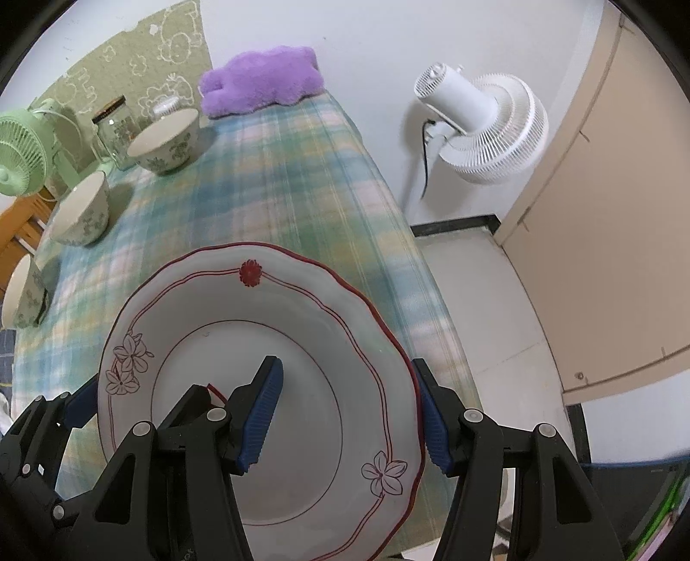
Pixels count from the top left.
the spot at pixel x=429, y=141 distance from viewpoint	47.6cm.
the spot at pixel x=201, y=145 distance from viewpoint	33.8cm.
the spot at pixel x=461, y=245 distance from viewpoint	112.6cm.
the spot at pixel x=295, y=450 distance from viewpoint	11.3cm.
the spot at pixel x=487, y=224 distance from viewpoint	116.0cm.
